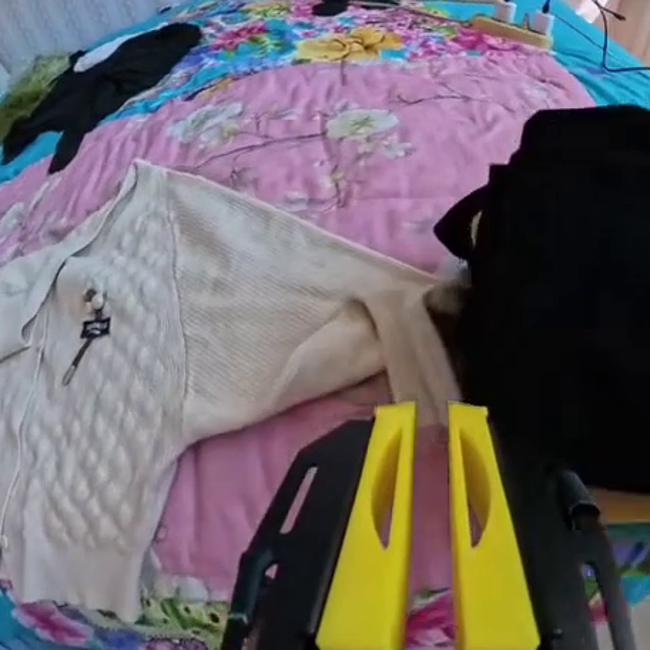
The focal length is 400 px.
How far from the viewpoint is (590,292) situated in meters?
0.15

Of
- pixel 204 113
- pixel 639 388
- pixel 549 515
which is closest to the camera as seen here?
pixel 549 515

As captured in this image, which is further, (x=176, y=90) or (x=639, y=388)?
(x=176, y=90)

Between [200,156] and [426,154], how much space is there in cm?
30.8

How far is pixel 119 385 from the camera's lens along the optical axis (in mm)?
370

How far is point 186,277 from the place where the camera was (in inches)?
16.35

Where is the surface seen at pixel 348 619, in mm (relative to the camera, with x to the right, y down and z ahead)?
(2, 48, 55)

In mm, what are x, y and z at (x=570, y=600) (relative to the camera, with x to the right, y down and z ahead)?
(40, 46, 47)

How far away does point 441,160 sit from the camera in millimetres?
458

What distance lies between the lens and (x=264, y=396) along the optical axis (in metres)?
0.33

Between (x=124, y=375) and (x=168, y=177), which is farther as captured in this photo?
(x=168, y=177)

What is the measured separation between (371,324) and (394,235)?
0.409ft

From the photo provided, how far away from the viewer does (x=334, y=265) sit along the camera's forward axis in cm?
38.4

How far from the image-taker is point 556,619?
0.04 meters

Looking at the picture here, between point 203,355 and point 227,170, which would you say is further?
point 227,170

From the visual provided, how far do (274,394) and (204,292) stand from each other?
0.14 m

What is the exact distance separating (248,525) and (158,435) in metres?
0.11

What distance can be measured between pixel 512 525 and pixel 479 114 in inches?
22.77

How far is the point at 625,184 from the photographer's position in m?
0.15

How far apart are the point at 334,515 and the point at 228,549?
0.25 meters

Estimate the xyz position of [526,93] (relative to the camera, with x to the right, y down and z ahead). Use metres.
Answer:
(0.284, -0.378, 0.529)

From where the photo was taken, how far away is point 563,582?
51mm

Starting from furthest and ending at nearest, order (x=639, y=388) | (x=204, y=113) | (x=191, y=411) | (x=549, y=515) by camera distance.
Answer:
(x=204, y=113) > (x=191, y=411) > (x=639, y=388) > (x=549, y=515)
